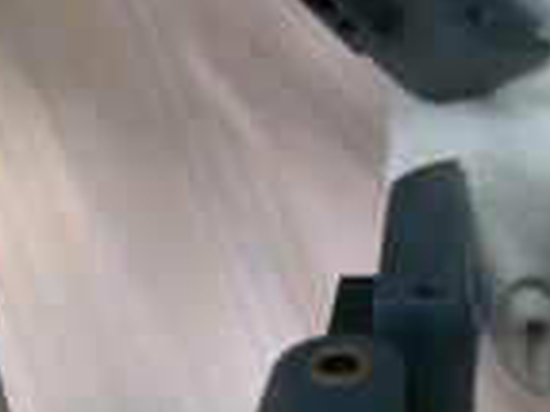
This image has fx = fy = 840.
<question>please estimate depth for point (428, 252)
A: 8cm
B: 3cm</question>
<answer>A</answer>
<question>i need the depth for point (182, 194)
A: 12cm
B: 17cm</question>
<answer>B</answer>
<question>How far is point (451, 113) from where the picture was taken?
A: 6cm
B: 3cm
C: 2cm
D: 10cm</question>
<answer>D</answer>
